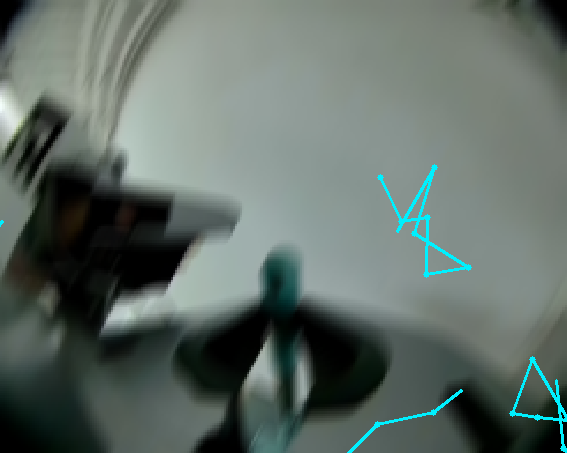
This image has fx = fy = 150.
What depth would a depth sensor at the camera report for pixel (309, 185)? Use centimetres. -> 22.4 centimetres
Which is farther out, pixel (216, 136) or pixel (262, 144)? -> Pixel (216, 136)
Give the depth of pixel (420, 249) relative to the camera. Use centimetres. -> 16.7 centimetres
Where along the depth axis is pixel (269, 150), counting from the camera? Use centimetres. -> 24.0 centimetres
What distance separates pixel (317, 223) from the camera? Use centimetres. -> 23.4 centimetres
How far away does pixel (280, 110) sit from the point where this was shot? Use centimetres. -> 21.1 centimetres
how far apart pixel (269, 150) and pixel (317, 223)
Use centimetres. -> 14.8 centimetres
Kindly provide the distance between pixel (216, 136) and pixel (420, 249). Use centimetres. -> 43.1 centimetres
